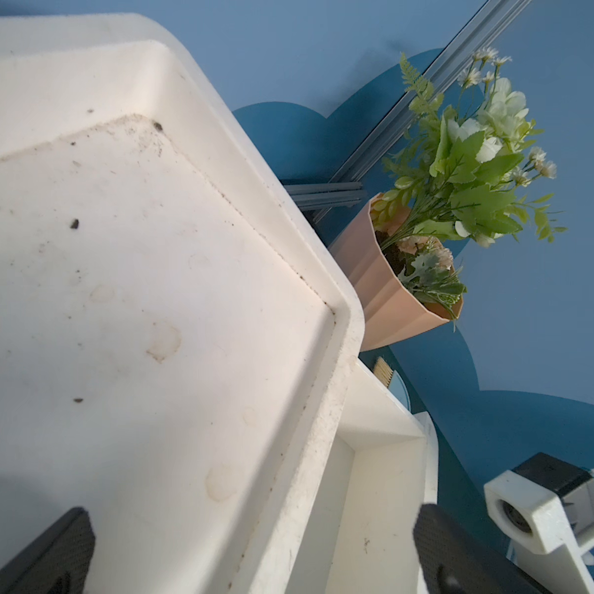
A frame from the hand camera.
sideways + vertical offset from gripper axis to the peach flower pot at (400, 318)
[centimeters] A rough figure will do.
right by 19, down by 10
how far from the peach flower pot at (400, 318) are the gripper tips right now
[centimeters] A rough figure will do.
39
